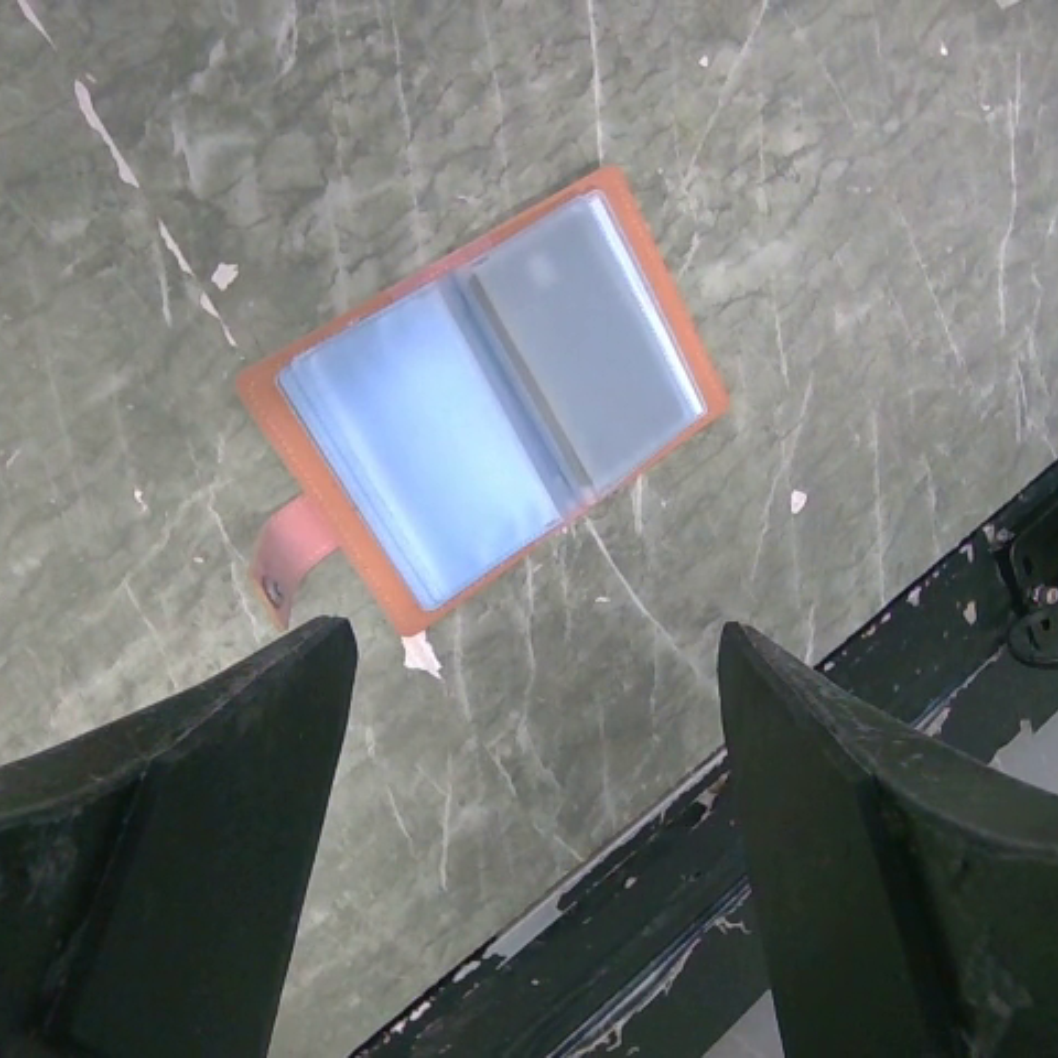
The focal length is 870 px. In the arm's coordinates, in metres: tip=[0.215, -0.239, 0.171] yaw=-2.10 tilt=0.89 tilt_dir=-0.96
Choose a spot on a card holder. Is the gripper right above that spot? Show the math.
Card holder: at (455, 419)
Where the gripper would land: (361, 555)
Offset right in the picture ≈ 0.032 m
Offset up in the picture ≈ 0.045 m
Picture right, in the arm's axes = (cos(yaw), sin(yaw)) = (cos(-2.10), sin(-2.10)) = (-0.505, -0.863)
Picture up, in the arm's axes = (-sin(yaw), cos(yaw)) = (0.863, -0.505)
Move = offset right × picture right + offset up × picture up = 0.032 × (-0.505, -0.863) + 0.045 × (0.863, -0.505) = (0.023, -0.050) m
Target = tip + move = (0.215, -0.239) + (0.023, -0.050) = (0.238, -0.289) m
Distance to move = √(0.023² + (-0.050)²) = 0.055 m
Lined up (within 0.02 m)? 0.055 ≥ 0.02, so no
